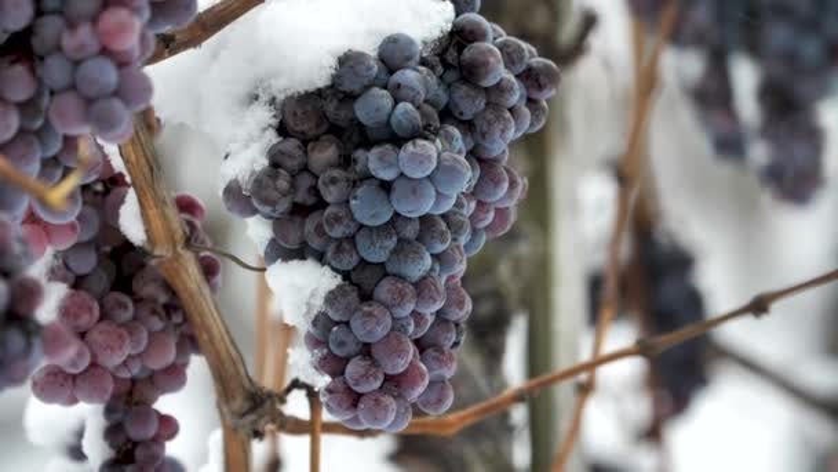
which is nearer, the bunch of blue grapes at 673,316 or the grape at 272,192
grape

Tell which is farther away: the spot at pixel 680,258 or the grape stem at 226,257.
spot at pixel 680,258

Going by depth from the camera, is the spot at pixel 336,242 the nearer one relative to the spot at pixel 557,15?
Yes.

